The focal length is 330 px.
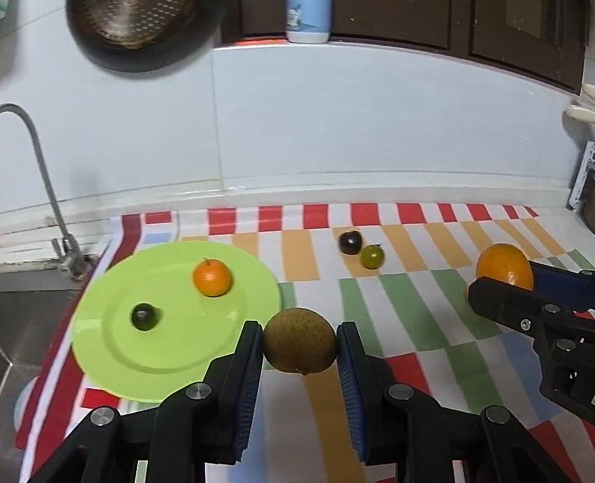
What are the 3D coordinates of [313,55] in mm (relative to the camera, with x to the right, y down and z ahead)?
(20, -242, 371)

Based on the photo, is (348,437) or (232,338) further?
(232,338)

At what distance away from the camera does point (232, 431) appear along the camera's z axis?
0.215 feet

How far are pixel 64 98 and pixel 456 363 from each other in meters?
0.58

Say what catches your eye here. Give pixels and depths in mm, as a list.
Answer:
- brown kiwi-like fruit [300,339]: 106 mm
- green plate [113,344]: 269 mm
- dark round fruit [143,315]: 282 mm

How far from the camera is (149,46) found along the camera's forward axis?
30.5cm

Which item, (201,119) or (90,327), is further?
(201,119)

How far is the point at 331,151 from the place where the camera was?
0.45 metres

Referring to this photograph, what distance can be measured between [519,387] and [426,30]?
514 millimetres

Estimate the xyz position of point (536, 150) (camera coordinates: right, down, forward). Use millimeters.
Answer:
(459, -179, 483)

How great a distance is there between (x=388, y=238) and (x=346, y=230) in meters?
0.06

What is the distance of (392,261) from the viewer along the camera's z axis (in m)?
0.39

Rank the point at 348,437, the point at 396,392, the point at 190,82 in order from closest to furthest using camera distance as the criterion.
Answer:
the point at 396,392 → the point at 348,437 → the point at 190,82

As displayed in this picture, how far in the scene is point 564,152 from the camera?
0.49 meters

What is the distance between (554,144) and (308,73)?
510 mm

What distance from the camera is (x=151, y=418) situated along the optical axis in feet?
0.22

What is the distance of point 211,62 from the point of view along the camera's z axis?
35.9cm

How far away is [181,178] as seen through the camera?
444 millimetres
